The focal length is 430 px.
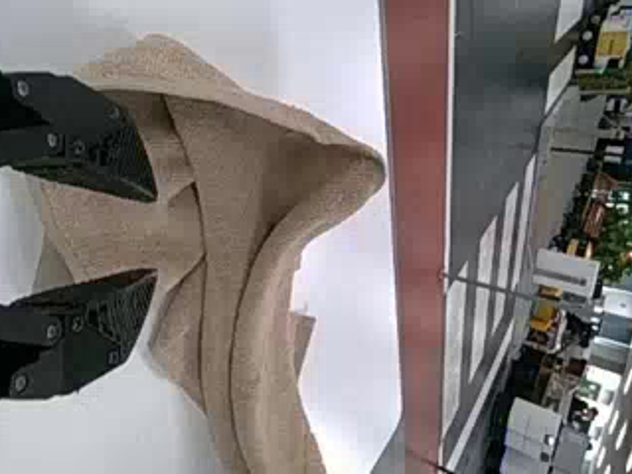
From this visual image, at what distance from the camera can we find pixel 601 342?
10002 mm

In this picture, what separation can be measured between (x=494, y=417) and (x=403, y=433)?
5.205 meters

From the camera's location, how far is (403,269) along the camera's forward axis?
2.935m

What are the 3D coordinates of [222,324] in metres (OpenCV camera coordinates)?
(-0.079, 0.074, 0.357)

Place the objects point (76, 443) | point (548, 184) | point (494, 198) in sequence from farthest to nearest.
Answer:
point (548, 184)
point (494, 198)
point (76, 443)

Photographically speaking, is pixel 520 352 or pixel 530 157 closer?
pixel 530 157

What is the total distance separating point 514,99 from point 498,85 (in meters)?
0.696

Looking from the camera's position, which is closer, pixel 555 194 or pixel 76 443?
pixel 76 443

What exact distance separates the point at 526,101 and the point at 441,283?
2.699 m

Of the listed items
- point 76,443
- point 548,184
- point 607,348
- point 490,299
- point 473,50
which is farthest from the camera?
point 607,348

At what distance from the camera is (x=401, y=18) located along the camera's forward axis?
7.183 ft

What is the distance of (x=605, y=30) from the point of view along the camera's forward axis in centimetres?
698.0

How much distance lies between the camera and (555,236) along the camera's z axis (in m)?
9.544

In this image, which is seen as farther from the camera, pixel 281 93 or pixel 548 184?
pixel 548 184

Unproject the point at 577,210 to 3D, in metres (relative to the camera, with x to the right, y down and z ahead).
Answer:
(6.526, -0.667, 10.829)

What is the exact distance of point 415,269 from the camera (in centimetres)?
313.3

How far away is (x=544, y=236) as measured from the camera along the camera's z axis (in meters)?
8.302

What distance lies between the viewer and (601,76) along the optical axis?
729.8cm

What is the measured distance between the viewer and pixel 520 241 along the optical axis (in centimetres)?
648.2

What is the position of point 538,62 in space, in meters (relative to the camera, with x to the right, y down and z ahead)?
(2.605, -2.056, 5.065)

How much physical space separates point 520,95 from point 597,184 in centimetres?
877.0

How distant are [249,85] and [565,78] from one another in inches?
322.17

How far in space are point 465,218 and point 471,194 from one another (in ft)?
0.730
